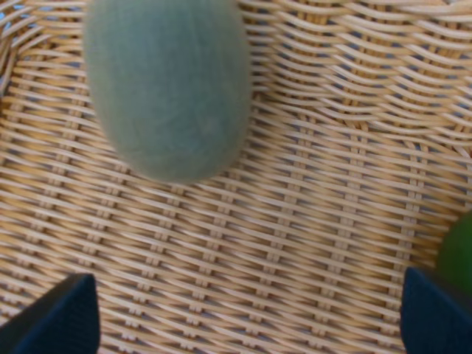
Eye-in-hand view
How far does the hand have to reach forward to get level with the green fruit at (454, 258)?
2 in
Is the gripper more to the left than the green fruit at (454, 258) is? Write 1 for yes and 0 for no.
1
